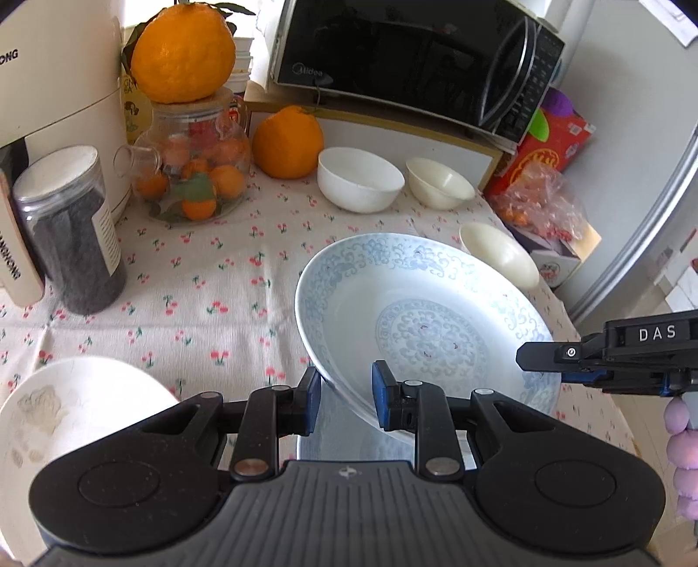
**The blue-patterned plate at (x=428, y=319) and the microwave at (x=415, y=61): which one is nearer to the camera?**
blue-patterned plate

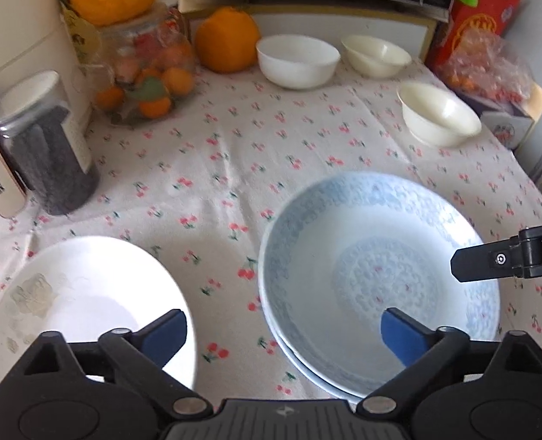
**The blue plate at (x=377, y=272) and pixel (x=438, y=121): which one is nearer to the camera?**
blue plate at (x=377, y=272)

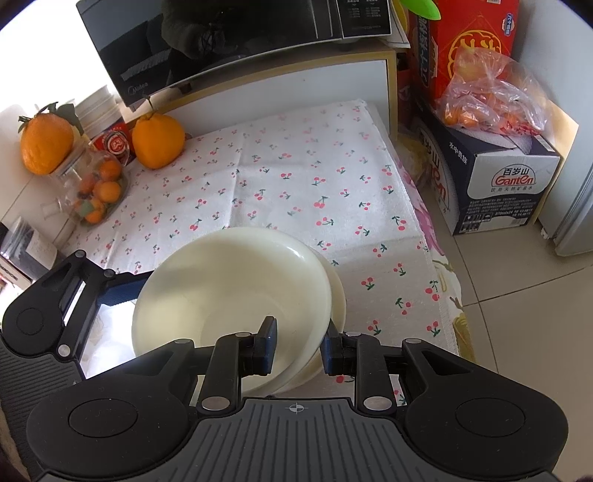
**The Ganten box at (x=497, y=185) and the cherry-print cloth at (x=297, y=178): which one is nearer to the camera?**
cherry-print cloth

